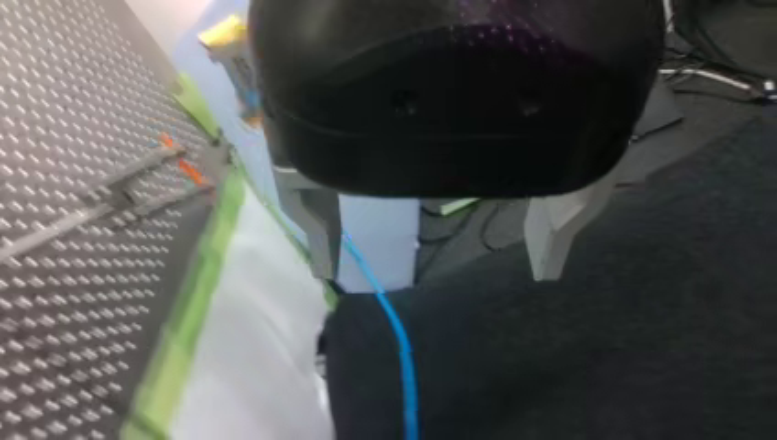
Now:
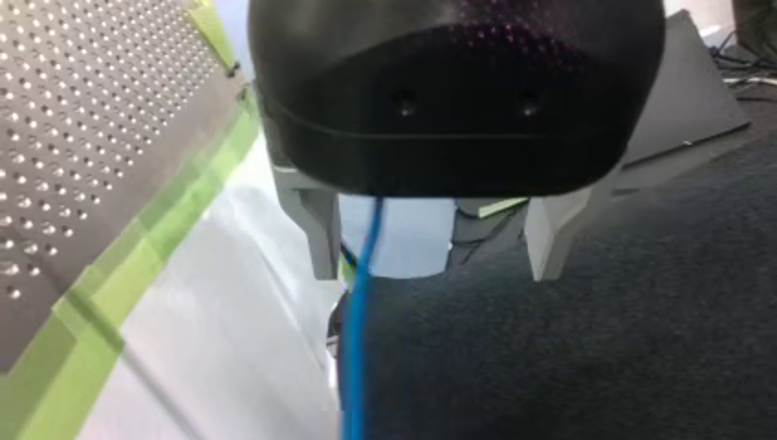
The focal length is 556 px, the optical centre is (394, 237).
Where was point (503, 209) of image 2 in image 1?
[464, 206]
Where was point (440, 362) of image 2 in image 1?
[422, 379]
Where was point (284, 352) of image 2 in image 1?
[289, 395]
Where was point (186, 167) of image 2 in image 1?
[194, 258]
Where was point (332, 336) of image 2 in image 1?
[320, 355]
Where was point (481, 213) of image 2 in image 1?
[442, 211]
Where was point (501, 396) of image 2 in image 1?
[475, 409]
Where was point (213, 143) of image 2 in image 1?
[210, 221]
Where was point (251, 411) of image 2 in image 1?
out of view
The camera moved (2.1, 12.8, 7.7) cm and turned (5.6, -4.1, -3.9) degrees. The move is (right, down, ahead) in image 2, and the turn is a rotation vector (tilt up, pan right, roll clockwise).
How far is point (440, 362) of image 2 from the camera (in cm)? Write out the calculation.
Same point in image 1: (422, 379)
Lens distortion: small
Corrected for the turn = (422, 379) rotated by (-5.6, 4.1, 3.9) degrees = (452, 443)
Parallax in y = 443 - 362 = 81 px
Pixels from centre = 443 - 237 = 206 px
Depth = (focal length * move down - pixels from centre * move ahead) / parallax = (556 * 12.8 - 206 * 7.7) / 81 = (7116.8 - 1586.2) / 81 = 5530.6 / 81 = 68.3 cm
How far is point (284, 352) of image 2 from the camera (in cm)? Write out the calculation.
Same point in image 1: (289, 395)
Lens distortion: small
Corrected for the turn = (289, 395) rotated by (-5.6, 4.1, 3.9) degrees = (314, 447)
Parallax in y = 447 - 352 = 95 px
Pixels from centre = 447 - 237 = 210 px
Depth = (focal length * move down - pixels from centre * move ahead) / parallax = (556 * 12.8 - 210 * 7.7) / 95 = (7116.8 - 1617) / 95 = 5499.8 / 95 = 57.9 cm
